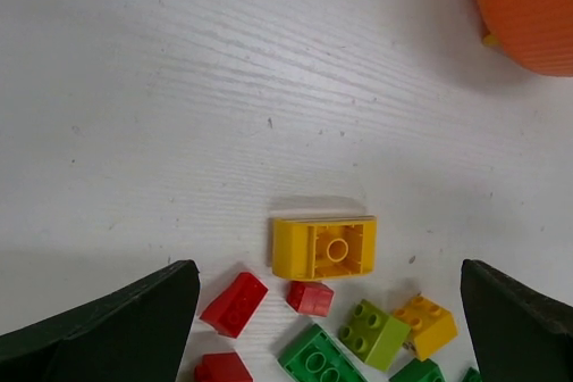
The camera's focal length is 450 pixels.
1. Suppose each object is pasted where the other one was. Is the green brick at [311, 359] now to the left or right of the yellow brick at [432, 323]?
right
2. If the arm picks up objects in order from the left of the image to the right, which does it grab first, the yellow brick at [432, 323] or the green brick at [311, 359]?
the green brick
